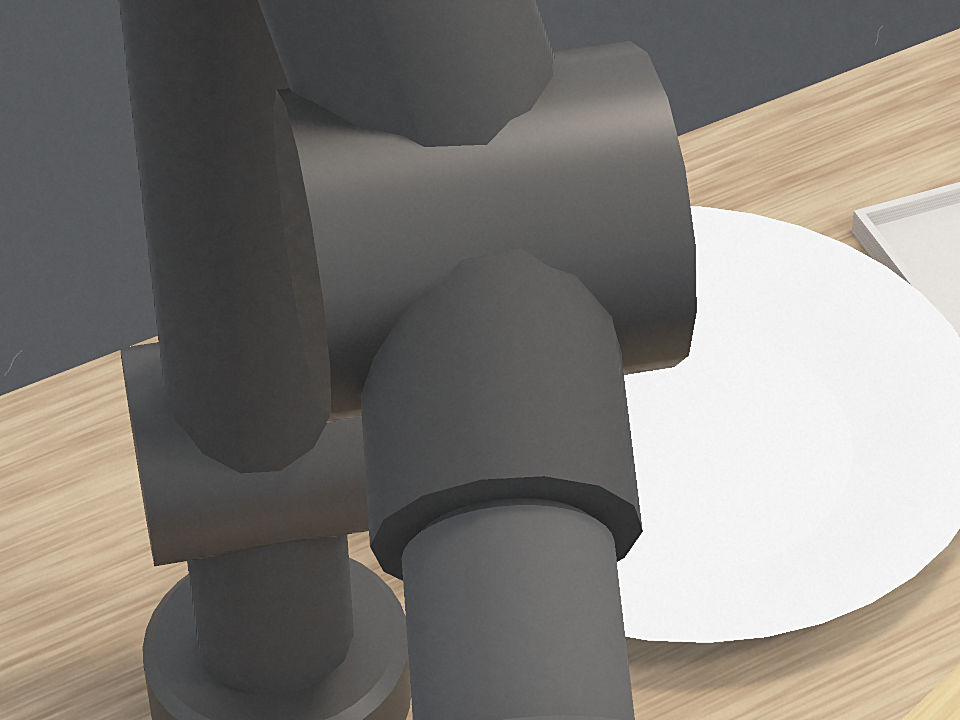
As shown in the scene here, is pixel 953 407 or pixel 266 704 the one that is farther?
pixel 953 407

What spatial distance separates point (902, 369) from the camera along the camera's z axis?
972mm

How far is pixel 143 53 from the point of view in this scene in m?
0.611

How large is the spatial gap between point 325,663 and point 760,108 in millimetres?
387

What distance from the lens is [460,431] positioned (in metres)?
0.473

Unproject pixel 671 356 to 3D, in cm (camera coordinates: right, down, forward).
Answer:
(3.9, -0.1, 51.6)

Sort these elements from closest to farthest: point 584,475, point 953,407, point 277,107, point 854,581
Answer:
1. point 584,475
2. point 277,107
3. point 854,581
4. point 953,407

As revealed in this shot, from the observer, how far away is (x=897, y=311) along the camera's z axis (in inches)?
38.90

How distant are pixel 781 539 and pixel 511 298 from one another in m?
0.455

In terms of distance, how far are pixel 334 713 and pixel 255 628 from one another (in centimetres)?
4.1

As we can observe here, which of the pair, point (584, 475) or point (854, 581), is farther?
point (854, 581)

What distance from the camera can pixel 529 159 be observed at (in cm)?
49.4

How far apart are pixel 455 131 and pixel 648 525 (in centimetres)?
45.3

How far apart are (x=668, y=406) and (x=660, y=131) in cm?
48.0

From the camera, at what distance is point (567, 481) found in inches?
18.50

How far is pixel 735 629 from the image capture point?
34.23 inches

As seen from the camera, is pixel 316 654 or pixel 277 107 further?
pixel 316 654

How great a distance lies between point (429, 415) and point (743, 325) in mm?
539

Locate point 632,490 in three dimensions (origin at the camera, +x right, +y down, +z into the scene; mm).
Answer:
(29, 25, 482)

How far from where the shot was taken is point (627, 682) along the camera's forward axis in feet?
1.534

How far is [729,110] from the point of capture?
83.50 inches

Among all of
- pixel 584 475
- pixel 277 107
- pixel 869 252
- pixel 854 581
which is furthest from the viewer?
pixel 869 252

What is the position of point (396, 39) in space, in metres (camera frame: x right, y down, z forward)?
(-0.016, -0.061, 0.488)
